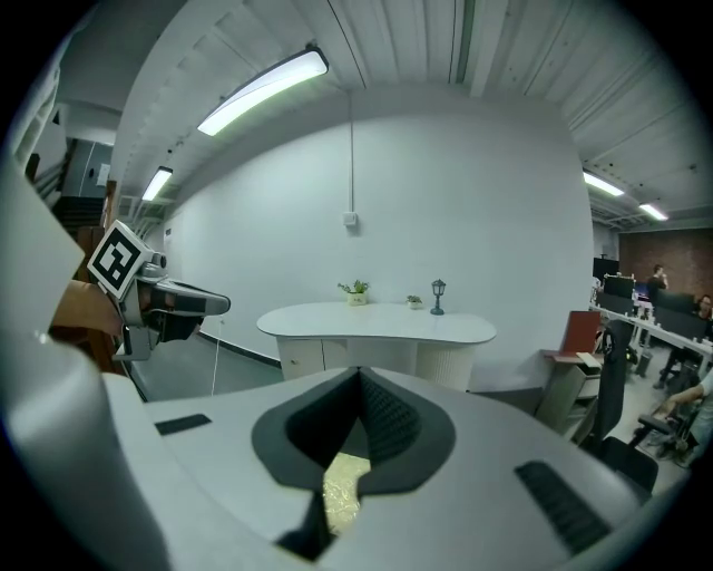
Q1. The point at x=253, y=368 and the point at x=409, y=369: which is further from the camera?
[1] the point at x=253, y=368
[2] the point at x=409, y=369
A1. [1]

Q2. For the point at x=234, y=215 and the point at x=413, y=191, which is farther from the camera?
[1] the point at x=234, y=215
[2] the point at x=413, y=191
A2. [1]

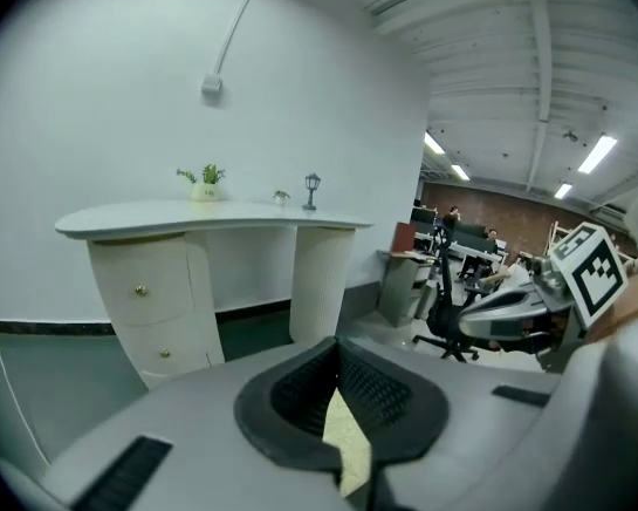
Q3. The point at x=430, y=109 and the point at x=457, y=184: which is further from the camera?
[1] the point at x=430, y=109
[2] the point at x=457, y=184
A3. [2]

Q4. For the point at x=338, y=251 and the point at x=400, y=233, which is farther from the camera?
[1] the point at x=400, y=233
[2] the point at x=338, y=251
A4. [1]

